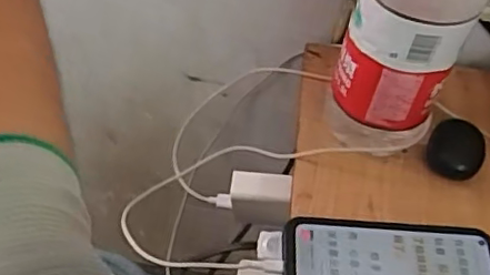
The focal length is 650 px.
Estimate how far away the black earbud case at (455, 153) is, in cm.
55.4
